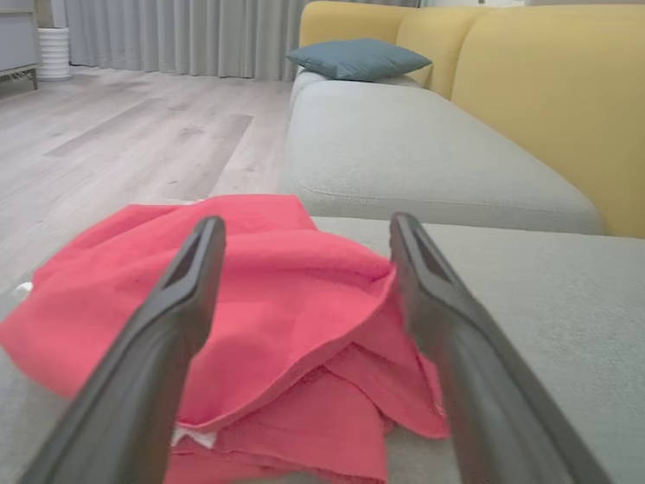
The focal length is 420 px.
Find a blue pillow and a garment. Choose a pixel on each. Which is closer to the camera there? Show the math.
Blue pillow: at (356, 61), depth ≈ 172.7 cm
Garment: at (314, 305), depth ≈ 25.3 cm
Compare the depths: 25.3 < 172.7
Closer to the camera: garment
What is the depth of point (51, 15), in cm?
303.2
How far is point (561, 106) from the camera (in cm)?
92.7
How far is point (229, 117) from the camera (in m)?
2.472
